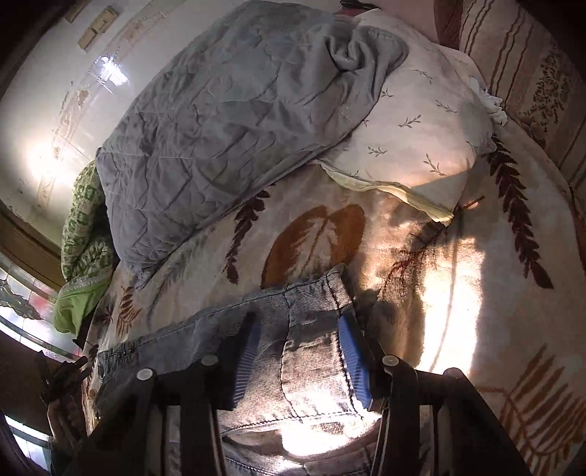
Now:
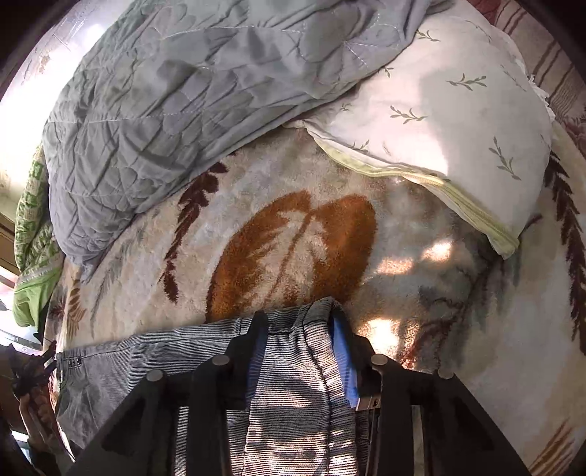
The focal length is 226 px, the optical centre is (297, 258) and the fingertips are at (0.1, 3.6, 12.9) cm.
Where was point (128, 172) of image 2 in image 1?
[198, 195]
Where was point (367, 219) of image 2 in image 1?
[360, 217]
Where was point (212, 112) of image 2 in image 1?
[260, 156]
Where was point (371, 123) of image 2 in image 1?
[358, 158]
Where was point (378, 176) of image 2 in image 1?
[365, 191]
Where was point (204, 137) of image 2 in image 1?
[254, 173]
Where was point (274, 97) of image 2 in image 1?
[299, 147]
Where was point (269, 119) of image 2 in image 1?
[296, 160]
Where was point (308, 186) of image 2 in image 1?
[325, 202]
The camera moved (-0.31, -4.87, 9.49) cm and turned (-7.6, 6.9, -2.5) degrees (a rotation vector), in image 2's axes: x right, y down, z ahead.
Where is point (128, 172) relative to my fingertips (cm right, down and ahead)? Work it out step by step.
In image 1: (198, 195)
Lens distortion: too large to triangulate
Depth ~ 16.5 cm
Right of the camera ~ -16.7 cm
Down from the camera ~ -8.5 cm
Offset = (right, down, depth) - fingertips = (-16.7, -8.5, 16.5) - (0.1, 3.6, 12.9) = (-16.8, -12.1, 3.6) cm
Between the fingers? no
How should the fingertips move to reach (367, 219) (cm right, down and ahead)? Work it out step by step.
In image 1: (360, 217)
Lens distortion: small
Without the rotation = (360, 217) rotated by (7.6, -6.9, 2.5) degrees = (335, 189)
Disparity in x = 335 - 367 = -32 px
Pixels from centre = 335 - 297 = 38 px
Depth = (focal length * move right - pixels from centre * move ahead) / disparity = (226 * (-0.31) - 38 * 9.49) / (-32) = (-70.06 - 360.62) / (-32) = -430.68 / (-32) = 13.5 cm
Right of the camera ~ 4.4 cm
Down from the camera ~ -2.5 cm
Offset = (right, down, depth) - fingertips = (4.4, -2.5, 13.5) - (0.1, 3.6, 12.9) = (4.3, -6.1, 0.6) cm
Between the fingers? no
